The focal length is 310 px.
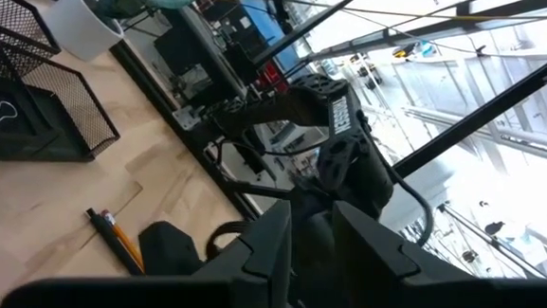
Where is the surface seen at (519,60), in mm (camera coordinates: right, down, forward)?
(2360, -899, 2838)

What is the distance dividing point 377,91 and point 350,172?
4.851 metres

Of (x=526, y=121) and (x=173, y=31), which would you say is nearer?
(x=173, y=31)

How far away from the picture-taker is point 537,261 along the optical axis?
3553 millimetres

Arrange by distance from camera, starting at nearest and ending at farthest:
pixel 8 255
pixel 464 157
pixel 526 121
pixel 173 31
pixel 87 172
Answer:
pixel 8 255 → pixel 87 172 → pixel 173 31 → pixel 526 121 → pixel 464 157

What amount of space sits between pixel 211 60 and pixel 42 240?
0.966 m

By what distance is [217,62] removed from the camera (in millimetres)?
1142

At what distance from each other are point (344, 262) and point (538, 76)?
0.936 meters

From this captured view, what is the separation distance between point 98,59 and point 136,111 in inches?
4.96

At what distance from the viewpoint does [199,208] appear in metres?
0.598

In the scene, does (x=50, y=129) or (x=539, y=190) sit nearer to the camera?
(x=50, y=129)

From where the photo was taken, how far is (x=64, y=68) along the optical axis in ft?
1.261

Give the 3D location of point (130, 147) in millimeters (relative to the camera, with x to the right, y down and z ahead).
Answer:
(-235, -11, 512)

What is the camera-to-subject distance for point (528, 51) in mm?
2722

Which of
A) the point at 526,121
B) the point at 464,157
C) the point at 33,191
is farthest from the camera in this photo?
the point at 464,157

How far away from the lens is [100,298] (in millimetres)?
35

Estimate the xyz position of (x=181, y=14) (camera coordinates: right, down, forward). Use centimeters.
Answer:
(-32.5, -49.4, 110.7)

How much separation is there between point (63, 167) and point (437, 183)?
14.241ft

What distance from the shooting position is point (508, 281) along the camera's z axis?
3.5 cm

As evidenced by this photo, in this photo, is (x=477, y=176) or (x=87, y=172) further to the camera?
(x=477, y=176)

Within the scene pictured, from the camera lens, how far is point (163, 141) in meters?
0.650

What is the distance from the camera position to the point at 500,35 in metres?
2.918

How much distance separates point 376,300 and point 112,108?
22.72 inches
